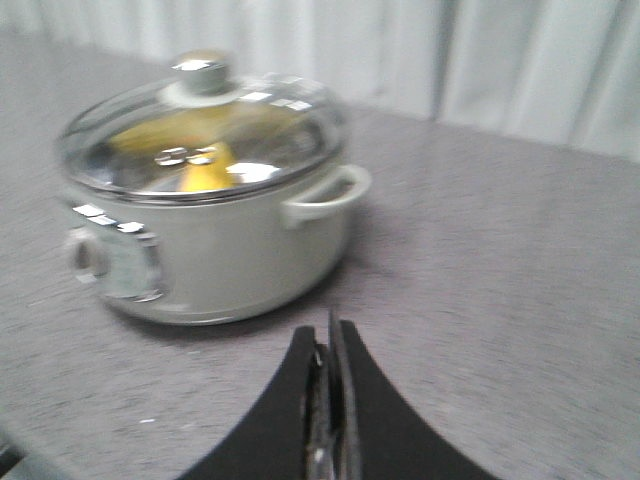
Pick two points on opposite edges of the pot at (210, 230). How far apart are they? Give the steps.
True size: about 23.5 cm
Edges: (65, 248), (346, 134)
Apparent size = sqrt((346 - 65)^2 + (248 - 134)^2) = 303 px
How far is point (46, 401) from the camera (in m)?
0.37
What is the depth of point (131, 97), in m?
0.45
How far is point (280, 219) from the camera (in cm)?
36.3
